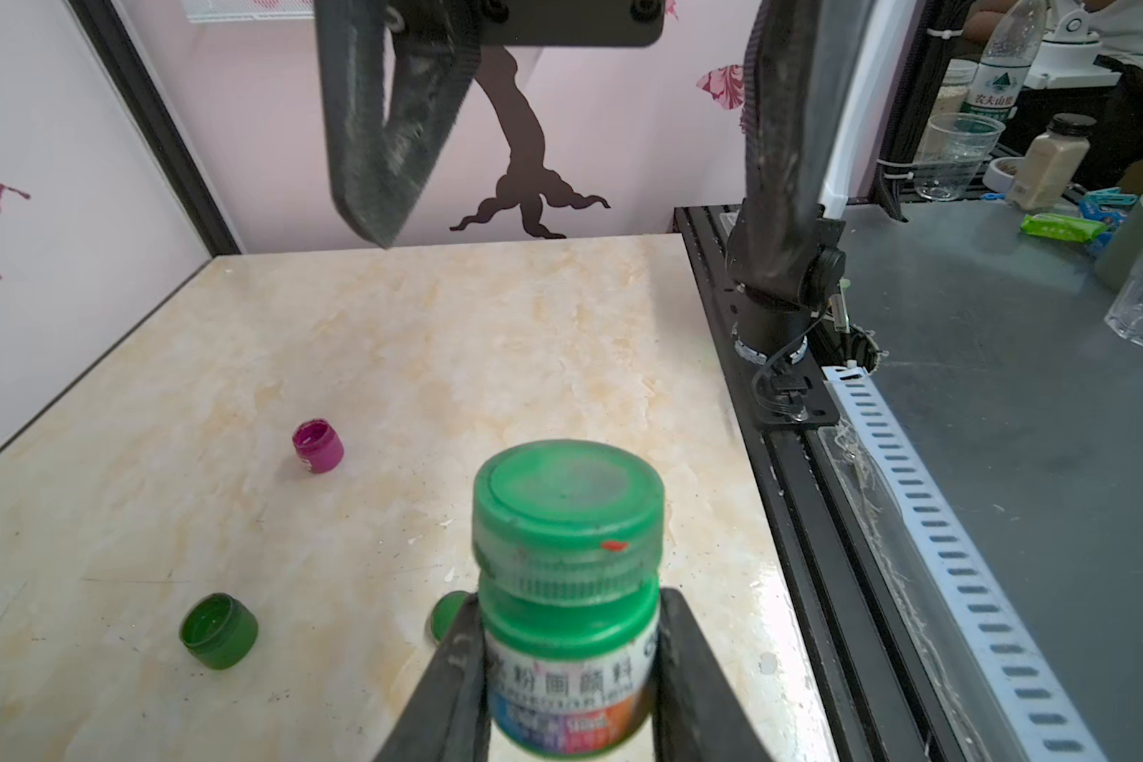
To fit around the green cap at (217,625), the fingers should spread 43 mm.
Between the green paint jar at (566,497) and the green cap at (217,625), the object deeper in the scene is the green cap.
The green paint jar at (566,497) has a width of 30 mm.
